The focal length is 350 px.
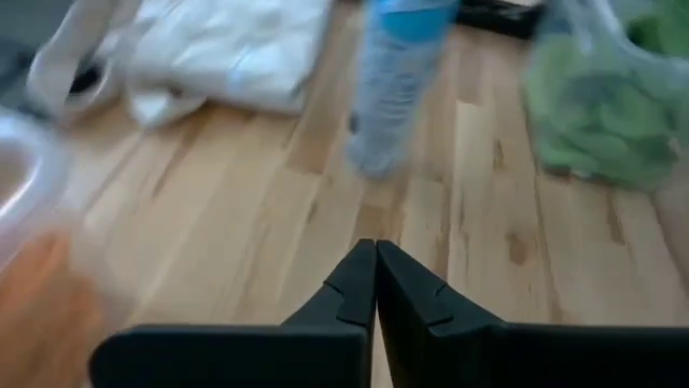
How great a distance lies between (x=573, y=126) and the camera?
0.362 metres

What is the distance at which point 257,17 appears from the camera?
16.86 inches

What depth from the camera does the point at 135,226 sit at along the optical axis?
292 millimetres

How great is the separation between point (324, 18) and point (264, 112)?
0.173 metres

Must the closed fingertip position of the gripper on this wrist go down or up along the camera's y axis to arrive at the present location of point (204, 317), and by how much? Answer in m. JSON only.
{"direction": "down", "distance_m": 0.071}

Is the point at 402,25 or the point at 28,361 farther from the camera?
the point at 402,25

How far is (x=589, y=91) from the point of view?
334mm

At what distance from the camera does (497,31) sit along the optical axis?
1.847 ft

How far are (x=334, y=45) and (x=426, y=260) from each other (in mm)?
328

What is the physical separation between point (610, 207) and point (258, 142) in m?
0.382

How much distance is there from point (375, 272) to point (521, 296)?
0.270 m

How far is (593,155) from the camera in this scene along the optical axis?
373mm

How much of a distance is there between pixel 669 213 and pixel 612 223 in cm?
7.9

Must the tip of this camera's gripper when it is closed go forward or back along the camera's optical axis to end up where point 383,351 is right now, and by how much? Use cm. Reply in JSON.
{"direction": "forward", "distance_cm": 15.0}

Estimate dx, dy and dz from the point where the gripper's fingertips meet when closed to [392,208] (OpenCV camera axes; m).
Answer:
(0.034, -0.008, 0.226)

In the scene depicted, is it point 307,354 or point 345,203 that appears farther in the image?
point 345,203

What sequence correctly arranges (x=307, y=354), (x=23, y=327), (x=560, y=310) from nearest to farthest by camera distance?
(x=307, y=354) < (x=23, y=327) < (x=560, y=310)

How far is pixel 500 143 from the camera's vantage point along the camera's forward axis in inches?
16.08

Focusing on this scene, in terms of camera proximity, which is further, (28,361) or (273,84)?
(273,84)

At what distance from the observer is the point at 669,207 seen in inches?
15.03

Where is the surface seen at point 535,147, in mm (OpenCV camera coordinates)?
(222, -58, 408)

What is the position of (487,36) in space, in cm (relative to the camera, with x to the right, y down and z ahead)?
(22.4, -25.7, 55.3)

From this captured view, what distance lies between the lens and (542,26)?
456mm

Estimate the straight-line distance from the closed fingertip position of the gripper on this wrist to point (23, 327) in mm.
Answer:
173

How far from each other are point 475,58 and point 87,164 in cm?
50.0

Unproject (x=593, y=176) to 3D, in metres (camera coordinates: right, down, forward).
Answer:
(0.279, -0.023, 0.390)

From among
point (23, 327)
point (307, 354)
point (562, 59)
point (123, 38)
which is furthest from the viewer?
point (562, 59)
